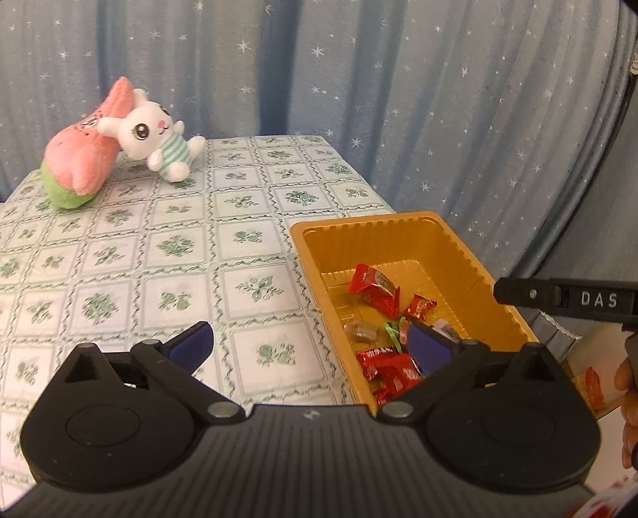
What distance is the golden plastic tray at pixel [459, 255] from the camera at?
Around 0.356 m
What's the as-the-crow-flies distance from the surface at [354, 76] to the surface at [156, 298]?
Around 0.685 m
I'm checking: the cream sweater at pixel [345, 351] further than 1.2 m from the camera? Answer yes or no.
I can't see the cream sweater here.
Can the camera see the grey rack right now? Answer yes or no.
No
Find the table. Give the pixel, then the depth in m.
[180, 247], 0.379 m
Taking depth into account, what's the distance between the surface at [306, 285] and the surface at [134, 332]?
Around 0.214 m
